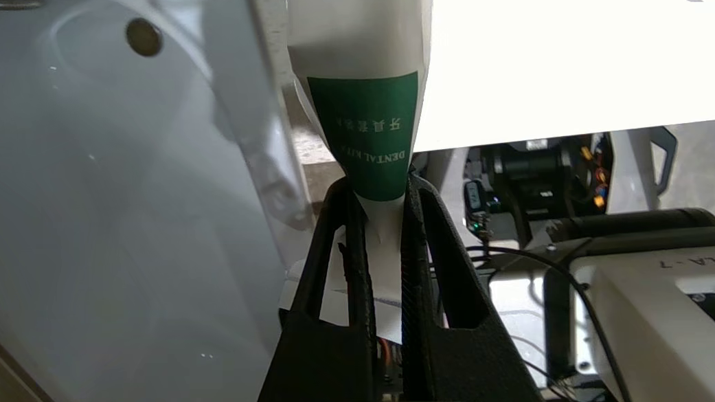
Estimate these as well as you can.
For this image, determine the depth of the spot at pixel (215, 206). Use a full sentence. The z-distance from the camera to the spot at pixel (215, 206) is 110.5 centimeters.
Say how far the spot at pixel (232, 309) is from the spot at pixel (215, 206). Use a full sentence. The estimated distance from the spot at pixel (215, 206) to the spot at pixel (232, 309) is 34.2 centimeters.
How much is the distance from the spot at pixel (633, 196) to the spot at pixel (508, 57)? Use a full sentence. The distance of the spot at pixel (633, 196) from the spot at pixel (508, 57) is about 91.0 centimeters.
